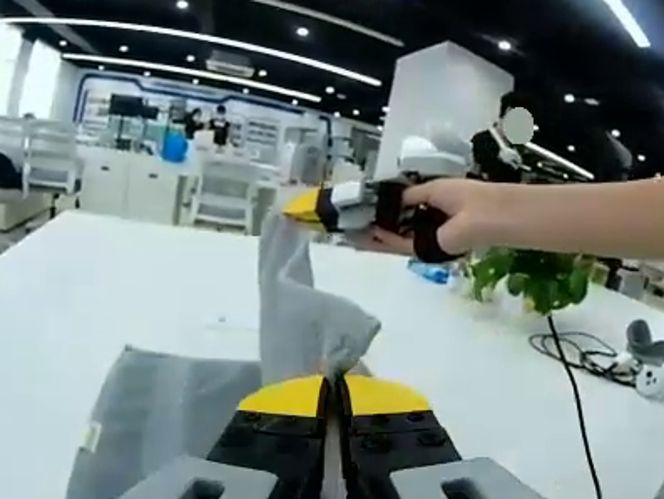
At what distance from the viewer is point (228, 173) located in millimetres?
2742

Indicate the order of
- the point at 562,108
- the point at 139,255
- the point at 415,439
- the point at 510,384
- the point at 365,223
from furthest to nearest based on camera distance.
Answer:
the point at 562,108
the point at 139,255
the point at 510,384
the point at 365,223
the point at 415,439

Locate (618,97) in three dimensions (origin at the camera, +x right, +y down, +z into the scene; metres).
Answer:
(3.490, -1.749, 2.961)

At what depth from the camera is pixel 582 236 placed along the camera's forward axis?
0.21m

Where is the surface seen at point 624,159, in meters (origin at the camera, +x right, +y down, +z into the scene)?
(1.802, -0.501, 1.576)

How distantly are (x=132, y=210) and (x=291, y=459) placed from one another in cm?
281.4

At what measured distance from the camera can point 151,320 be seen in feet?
1.66

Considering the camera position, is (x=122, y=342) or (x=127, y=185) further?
(x=127, y=185)

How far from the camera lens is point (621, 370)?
556 mm

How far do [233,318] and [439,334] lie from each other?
0.41m

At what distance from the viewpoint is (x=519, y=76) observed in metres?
3.54

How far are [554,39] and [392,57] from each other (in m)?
2.44

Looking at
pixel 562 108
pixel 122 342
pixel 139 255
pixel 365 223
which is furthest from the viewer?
pixel 562 108

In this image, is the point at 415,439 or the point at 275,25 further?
the point at 275,25

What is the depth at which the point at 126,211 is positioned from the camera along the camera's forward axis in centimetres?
239.4

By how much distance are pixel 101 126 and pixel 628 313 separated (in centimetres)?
676.6

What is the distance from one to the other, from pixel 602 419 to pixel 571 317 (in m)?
0.60

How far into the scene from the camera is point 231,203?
2.71 metres

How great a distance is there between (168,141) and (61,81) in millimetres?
3978

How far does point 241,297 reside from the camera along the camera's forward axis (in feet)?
2.25

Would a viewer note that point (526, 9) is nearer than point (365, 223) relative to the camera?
No

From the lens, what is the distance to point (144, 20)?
384.5cm

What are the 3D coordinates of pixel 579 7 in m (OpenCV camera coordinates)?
(2.103, -1.995, 1.913)
